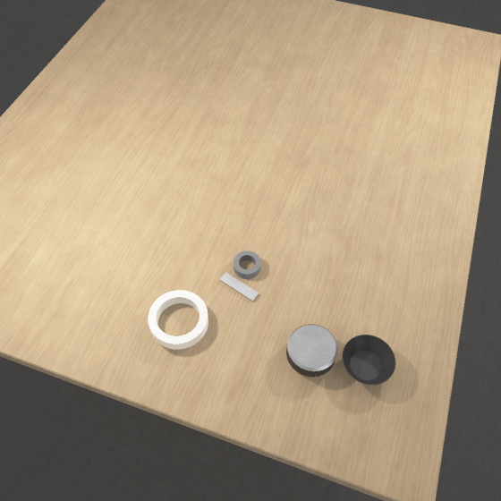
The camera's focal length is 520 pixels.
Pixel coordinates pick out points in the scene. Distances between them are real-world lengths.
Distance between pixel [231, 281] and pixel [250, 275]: 4 centimeters
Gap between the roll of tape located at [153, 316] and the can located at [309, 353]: 14 centimeters
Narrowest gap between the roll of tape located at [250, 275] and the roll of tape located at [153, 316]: 9 centimeters
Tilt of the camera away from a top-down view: 34 degrees
